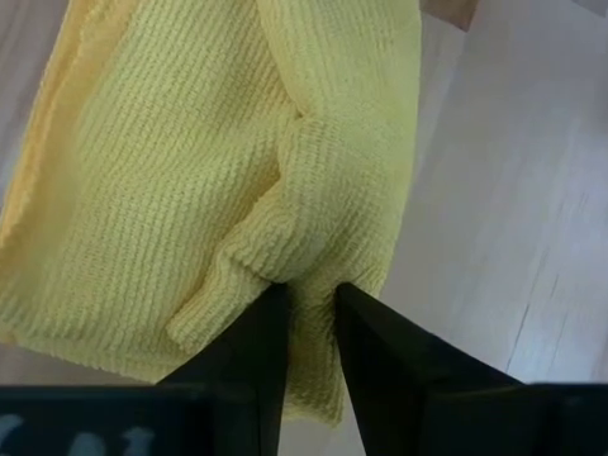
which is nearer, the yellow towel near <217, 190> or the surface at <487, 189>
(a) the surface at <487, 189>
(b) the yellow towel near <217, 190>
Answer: b
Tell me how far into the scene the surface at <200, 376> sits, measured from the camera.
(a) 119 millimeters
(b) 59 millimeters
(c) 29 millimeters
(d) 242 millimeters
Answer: b
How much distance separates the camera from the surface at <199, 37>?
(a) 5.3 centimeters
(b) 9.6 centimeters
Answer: b
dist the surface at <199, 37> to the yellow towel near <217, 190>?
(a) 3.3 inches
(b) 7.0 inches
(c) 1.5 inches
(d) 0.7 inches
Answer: c
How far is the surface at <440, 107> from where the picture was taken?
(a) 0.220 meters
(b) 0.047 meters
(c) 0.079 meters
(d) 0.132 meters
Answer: d
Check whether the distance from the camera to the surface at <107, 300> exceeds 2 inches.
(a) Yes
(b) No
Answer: a
